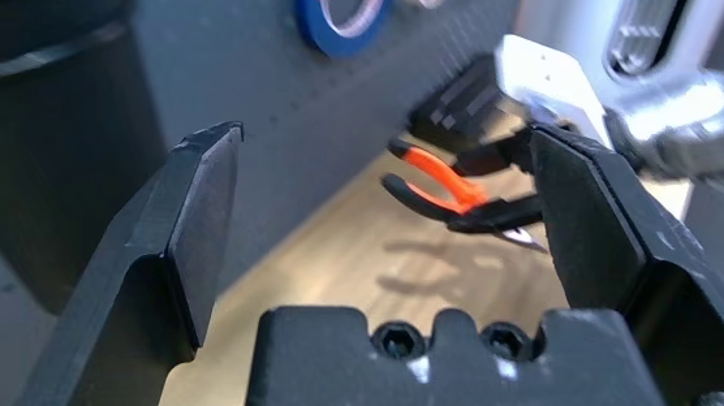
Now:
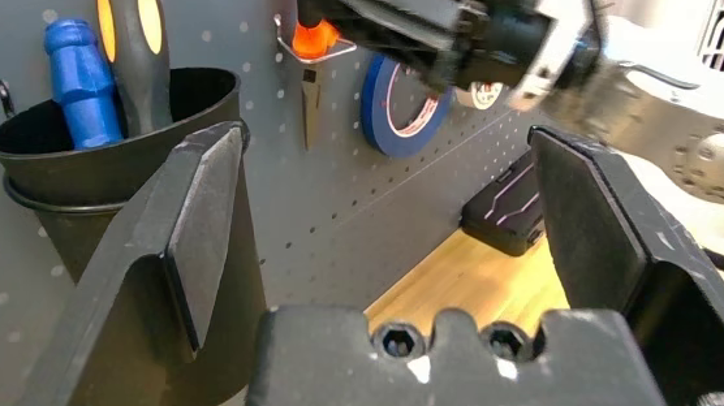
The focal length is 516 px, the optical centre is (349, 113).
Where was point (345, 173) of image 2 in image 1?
[281, 74]
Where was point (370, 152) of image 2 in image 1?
[307, 53]
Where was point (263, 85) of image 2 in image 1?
out of view
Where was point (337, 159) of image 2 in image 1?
[271, 59]
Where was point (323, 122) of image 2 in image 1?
[252, 18]
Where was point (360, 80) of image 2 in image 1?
out of view
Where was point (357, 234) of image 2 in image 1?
[299, 139]
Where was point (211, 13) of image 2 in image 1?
out of view
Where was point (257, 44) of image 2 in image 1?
out of view
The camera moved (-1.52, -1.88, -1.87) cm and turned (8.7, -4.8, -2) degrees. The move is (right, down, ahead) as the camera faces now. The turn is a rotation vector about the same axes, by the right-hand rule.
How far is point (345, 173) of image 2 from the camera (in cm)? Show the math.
Match in image 1: (281, 74)
Lens distortion: small
Without the rotation = (281, 74) rotated by (-8.7, 4.8, 2) degrees = (325, 151)
Parallax in y = 151 - 173 = -22 px
Pixels from centre = 151 - 113 = 38 px
Depth = (focal length · move down - pixels from centre · move ahead) / parallax = (516 · (-1.88) - 38 · (-1.87)) / (-22) = (-970.08 - (-71.06)) / (-22) = -899.02 / (-22) = 40.9 cm
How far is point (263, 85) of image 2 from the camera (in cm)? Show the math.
Match in image 1: out of view, so can't triangulate
Estimated depth ≈ 31.4 cm
